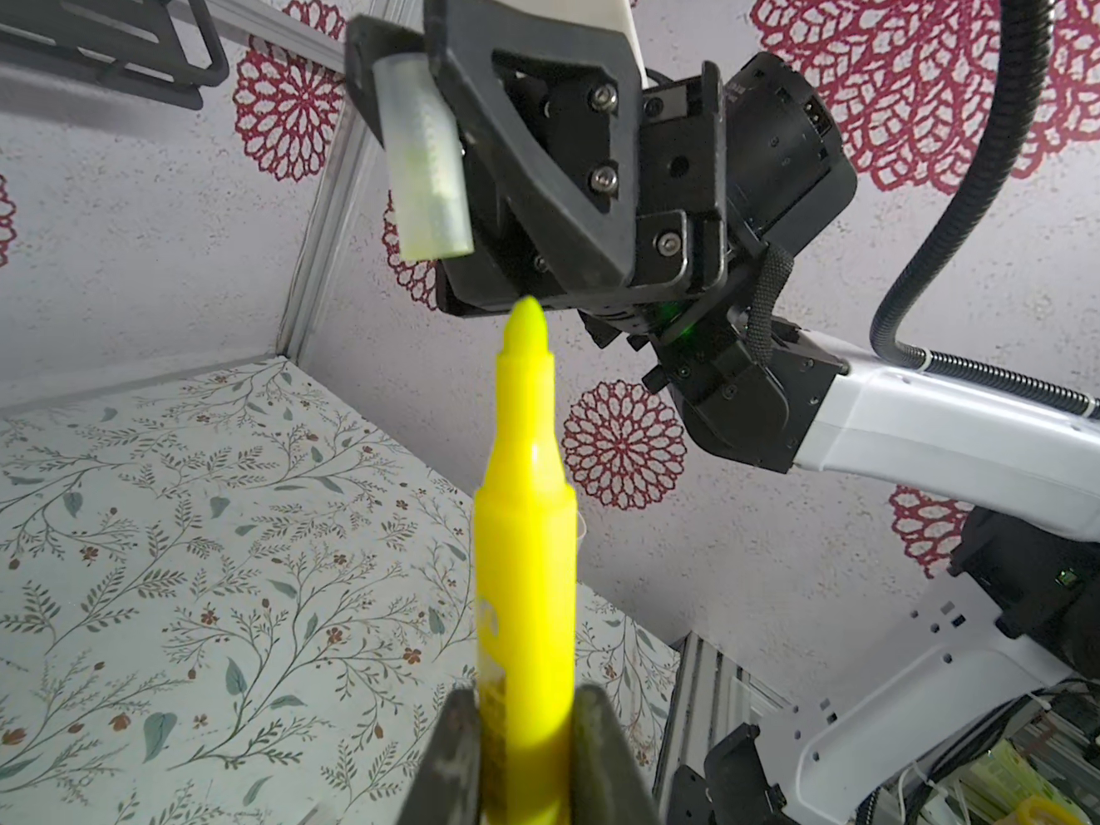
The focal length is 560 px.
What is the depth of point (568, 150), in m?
0.16
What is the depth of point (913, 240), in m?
0.59
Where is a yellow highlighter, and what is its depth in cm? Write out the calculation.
Pixel: (525, 506)
Endpoints: (477, 600), (575, 600)
Size in pixels = 575 - 477 = 98 px
Physical size ≈ 1.4 cm
Depth = focal length · physical size / size in pixels = 560 · 1.4 / 98 = 8.0 cm
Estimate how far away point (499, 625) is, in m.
0.08
